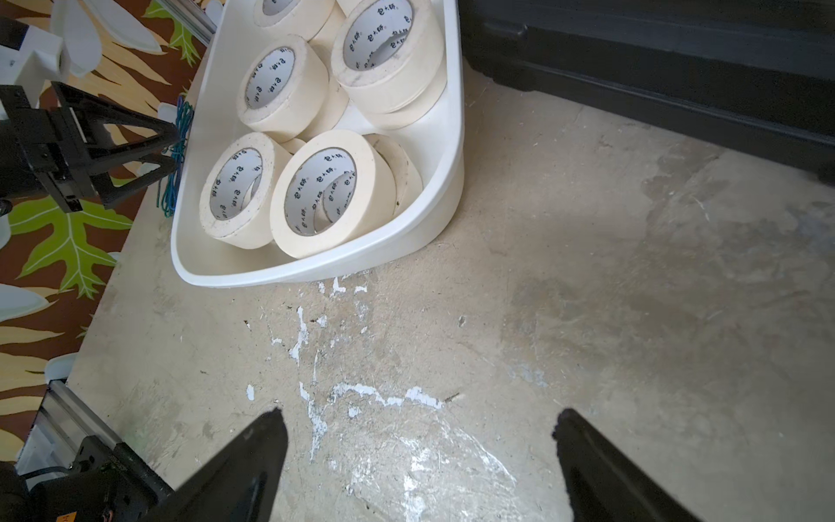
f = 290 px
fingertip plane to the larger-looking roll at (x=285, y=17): 35.6 cm.
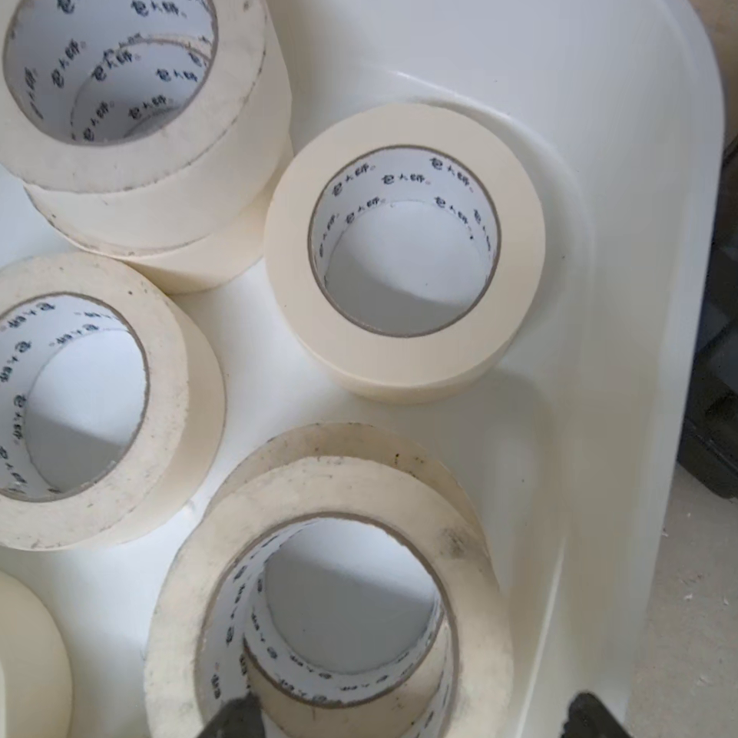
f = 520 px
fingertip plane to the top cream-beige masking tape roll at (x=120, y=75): 21.9 cm.
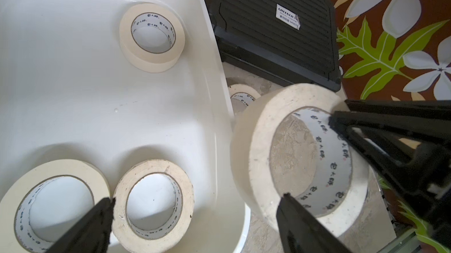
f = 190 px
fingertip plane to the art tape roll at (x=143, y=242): 8.5 cm.
